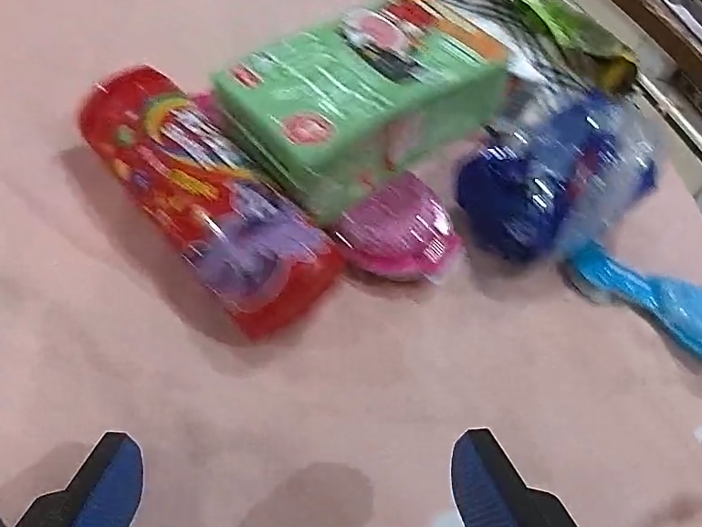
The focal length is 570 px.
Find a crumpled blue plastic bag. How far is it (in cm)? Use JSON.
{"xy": [557, 174], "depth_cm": 17.9}
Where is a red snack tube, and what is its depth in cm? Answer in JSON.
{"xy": [210, 202], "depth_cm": 13.9}
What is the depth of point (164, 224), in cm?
14.7
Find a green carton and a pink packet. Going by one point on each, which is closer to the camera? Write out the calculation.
Green carton: at (361, 97), depth ≈ 14.9 cm
Pink packet: at (397, 234), depth ≈ 17.0 cm
Comparison: 14.9 < 17.0
Closer to the camera: green carton
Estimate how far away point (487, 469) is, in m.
0.098
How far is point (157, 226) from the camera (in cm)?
15.6
